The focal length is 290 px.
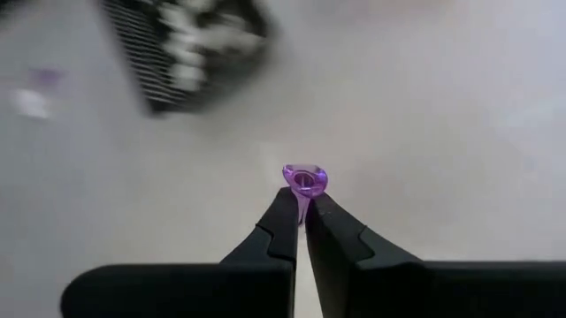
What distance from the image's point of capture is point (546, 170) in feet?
0.643

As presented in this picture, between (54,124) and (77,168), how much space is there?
60 millimetres

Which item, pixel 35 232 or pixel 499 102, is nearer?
pixel 499 102

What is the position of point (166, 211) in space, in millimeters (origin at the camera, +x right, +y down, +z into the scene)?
(-103, 48, 263)

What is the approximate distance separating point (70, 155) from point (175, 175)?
0.127m

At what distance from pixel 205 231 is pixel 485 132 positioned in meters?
0.233

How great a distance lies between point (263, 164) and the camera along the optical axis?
9.65 inches

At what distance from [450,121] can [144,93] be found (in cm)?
23.2

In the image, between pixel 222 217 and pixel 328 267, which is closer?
pixel 328 267

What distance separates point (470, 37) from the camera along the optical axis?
216 millimetres

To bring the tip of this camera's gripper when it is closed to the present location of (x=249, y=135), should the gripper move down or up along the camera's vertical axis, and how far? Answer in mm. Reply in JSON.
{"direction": "up", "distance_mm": 39}

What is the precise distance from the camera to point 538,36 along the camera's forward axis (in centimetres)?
20.5

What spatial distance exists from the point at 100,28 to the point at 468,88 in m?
0.355

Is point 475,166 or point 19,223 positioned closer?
point 475,166

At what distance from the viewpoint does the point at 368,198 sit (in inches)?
8.75

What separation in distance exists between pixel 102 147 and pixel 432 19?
32.0 cm

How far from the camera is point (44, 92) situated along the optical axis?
1.035 feet

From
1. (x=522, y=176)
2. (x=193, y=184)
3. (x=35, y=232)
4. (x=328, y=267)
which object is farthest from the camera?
(x=35, y=232)

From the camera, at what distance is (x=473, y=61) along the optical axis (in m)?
0.214

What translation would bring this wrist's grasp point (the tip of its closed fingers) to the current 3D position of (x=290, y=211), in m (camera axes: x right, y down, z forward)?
(-0.007, -0.003, -0.023)

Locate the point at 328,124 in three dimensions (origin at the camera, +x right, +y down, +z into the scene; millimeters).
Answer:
(39, -29, 235)

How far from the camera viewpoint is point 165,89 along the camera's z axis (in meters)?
0.248

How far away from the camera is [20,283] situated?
294mm

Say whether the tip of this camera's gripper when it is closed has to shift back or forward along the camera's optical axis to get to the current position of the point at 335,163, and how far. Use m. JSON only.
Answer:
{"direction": "forward", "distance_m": 0.122}

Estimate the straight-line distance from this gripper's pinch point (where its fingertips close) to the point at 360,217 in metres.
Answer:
0.127

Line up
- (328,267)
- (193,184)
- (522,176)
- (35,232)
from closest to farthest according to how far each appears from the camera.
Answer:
(328,267), (522,176), (193,184), (35,232)

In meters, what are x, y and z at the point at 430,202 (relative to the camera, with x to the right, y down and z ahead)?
(0.110, 0.032, 0.211)
